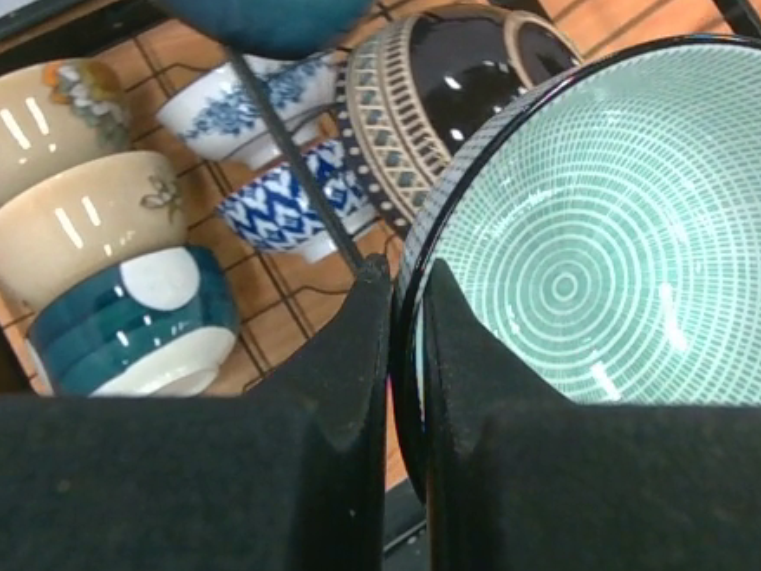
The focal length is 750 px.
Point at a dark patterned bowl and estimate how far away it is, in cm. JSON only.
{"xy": [437, 73], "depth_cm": 25.2}
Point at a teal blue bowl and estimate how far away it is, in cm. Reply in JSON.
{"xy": [136, 334], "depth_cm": 38.1}
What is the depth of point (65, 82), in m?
0.412
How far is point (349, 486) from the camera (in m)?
0.046
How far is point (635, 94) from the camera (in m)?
0.153
